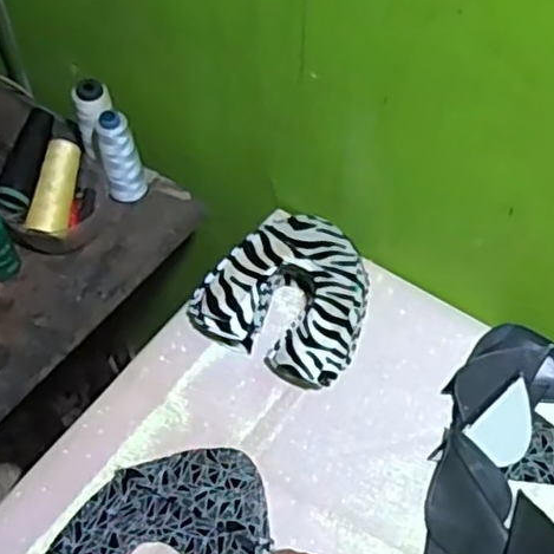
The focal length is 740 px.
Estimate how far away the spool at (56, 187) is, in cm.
82.3
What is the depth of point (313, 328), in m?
0.76
